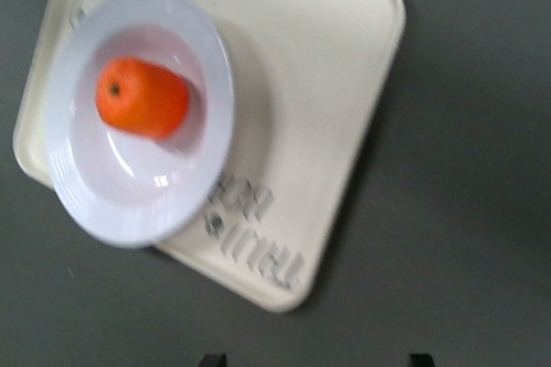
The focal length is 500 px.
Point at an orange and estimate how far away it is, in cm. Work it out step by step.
Pixel: (143, 99)
Edge pixels: (96, 83), (186, 112)
Size in pixels = sqrt((186 - 96)^2 + (112 - 83)^2) = 95 px
True size ≈ 7.5 cm
Depth = focal length * true size / size in pixels = 500 * 7.5 / 95 = 39.5 cm
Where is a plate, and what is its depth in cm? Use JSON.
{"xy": [132, 188], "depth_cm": 45.8}
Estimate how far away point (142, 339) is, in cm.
46.6
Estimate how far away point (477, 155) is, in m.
0.34
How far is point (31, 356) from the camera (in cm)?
53.4
